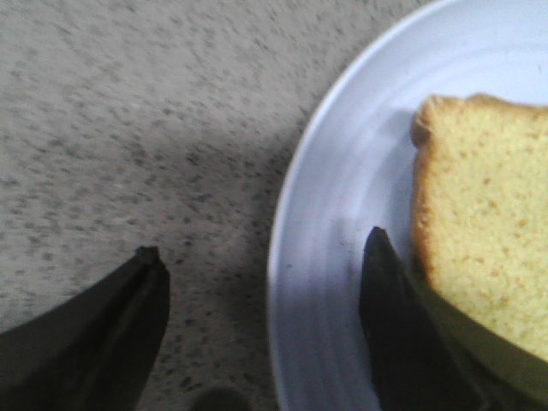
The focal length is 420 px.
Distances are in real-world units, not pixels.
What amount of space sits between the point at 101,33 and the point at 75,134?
41mm

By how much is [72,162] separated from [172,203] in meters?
0.038

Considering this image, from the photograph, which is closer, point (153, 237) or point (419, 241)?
point (419, 241)

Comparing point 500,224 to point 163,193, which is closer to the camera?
point 500,224

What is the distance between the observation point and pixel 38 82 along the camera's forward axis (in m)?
0.155

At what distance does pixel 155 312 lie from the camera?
0.099 m

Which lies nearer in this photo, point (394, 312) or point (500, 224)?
point (394, 312)

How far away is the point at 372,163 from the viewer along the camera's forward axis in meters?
0.155

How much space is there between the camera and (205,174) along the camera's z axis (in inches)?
6.08

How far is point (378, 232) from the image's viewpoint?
115 millimetres

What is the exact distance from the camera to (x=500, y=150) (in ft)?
0.424

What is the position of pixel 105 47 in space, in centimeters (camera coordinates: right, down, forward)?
(-6.4, -5.3, 16.1)

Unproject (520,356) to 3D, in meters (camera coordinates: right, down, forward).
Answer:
(0.041, 0.028, 0.070)

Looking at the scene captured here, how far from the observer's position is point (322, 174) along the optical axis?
0.139 meters

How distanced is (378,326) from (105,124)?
115 mm

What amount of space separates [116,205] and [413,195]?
10.1 centimetres

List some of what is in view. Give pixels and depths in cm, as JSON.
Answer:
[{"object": "bread", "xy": [488, 231], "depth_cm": 12.8}]

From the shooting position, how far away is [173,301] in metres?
0.144
